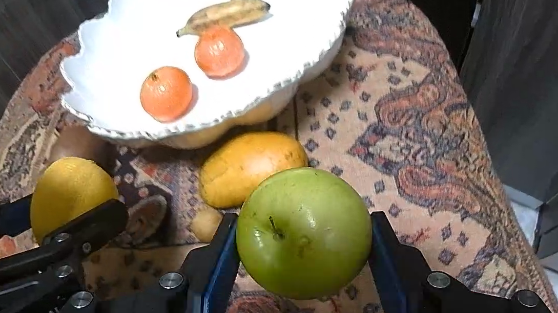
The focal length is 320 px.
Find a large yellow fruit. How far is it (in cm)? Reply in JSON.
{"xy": [246, 159], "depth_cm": 19.9}
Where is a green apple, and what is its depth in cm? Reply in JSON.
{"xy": [303, 228], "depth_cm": 9.2}
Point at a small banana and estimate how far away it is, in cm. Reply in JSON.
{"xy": [243, 9], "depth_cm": 29.8}
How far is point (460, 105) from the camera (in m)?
0.245
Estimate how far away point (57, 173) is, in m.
0.136
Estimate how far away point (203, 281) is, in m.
0.076
